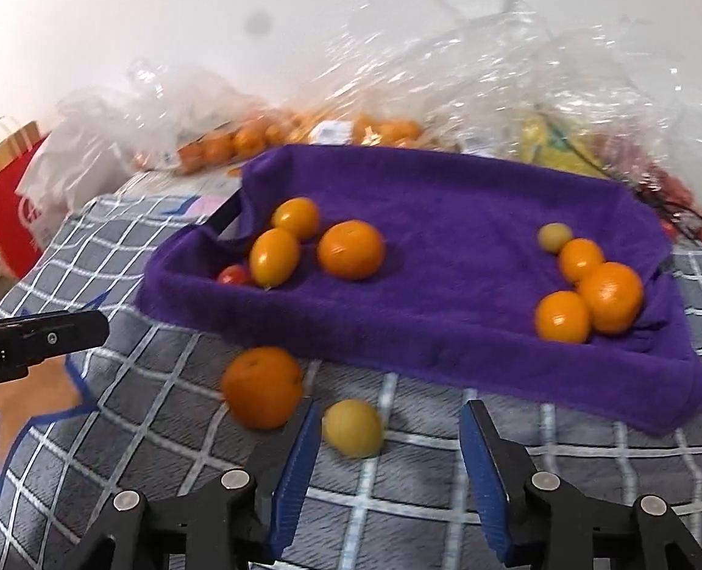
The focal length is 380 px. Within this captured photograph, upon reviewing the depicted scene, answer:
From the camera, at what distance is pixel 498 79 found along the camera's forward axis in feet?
1.062

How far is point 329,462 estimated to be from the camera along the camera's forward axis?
16.2cm

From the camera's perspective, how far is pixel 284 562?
12.5 cm

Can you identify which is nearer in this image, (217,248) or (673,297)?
(673,297)

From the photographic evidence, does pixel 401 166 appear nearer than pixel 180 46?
Yes

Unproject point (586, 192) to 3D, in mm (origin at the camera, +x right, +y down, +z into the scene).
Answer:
(202, -86, 274)

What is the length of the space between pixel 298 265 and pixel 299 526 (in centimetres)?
17.3

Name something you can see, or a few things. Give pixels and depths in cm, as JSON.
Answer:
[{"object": "small yellow fruit", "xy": [353, 428], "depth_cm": 15.5}, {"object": "purple towel", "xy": [445, 216], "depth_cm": 29.5}]

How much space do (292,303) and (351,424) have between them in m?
0.070

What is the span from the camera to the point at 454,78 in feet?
1.141

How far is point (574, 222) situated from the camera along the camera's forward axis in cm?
27.5

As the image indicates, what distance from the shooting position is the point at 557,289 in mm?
220

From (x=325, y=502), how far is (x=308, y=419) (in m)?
0.074

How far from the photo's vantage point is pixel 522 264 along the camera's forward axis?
24.3cm

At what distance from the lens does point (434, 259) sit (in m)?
0.256

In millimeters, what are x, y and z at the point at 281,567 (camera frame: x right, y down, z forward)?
(-33, 117, 123)

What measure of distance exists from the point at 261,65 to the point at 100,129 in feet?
0.800
